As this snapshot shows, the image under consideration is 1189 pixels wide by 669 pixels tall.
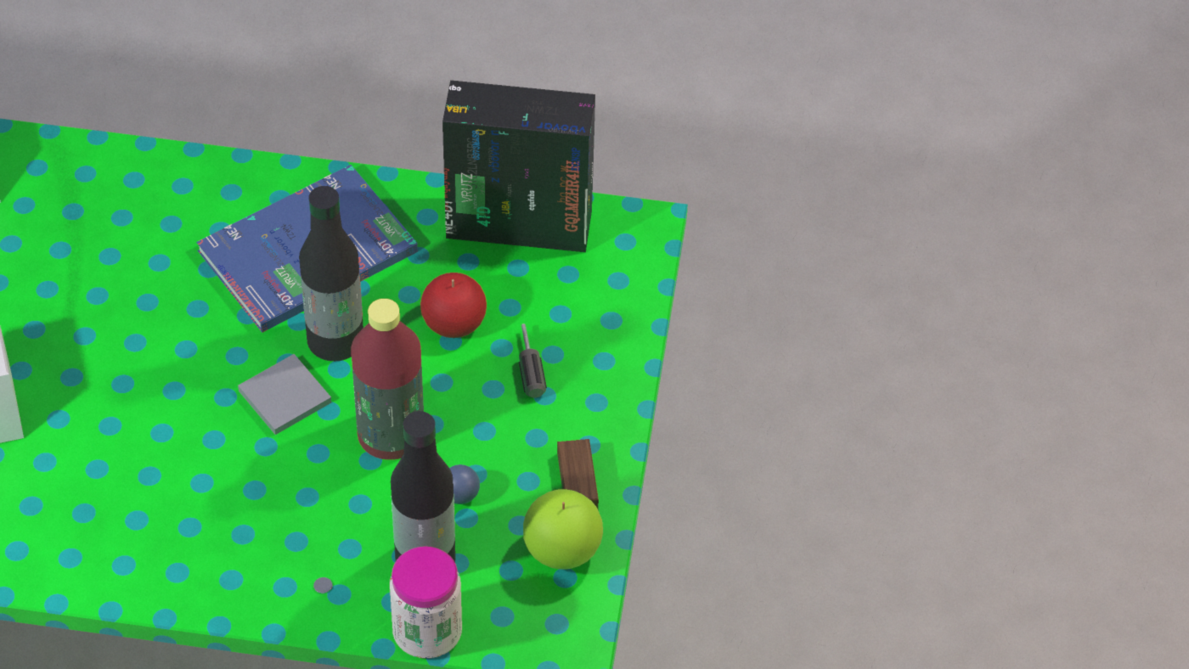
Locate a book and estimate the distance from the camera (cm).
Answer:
(278, 238), 315.0 cm

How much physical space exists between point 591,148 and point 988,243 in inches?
46.35

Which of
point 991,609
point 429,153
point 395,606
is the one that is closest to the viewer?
point 395,606

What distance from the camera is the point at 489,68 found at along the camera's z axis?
4292 mm

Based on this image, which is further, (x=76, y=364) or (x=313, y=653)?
(x=76, y=364)

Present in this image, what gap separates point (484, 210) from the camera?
3128 mm

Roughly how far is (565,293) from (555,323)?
4.1 cm

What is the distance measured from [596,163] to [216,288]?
3.772 feet

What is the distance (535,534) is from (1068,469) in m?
1.214

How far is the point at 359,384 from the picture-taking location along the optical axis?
291.4cm

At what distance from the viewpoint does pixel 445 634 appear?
9.276 feet

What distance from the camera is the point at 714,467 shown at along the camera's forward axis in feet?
12.706

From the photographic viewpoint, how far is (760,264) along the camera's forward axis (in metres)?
4.081

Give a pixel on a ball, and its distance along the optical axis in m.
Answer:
(464, 484), 2.938 m

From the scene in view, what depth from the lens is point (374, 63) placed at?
4293 mm

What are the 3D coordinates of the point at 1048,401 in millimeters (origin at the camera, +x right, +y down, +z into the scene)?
(609, 89, 3949)

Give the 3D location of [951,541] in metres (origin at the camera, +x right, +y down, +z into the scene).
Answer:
(0.462, 0.268, 3.810)

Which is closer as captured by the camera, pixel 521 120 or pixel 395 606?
pixel 395 606

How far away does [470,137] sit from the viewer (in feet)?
9.965
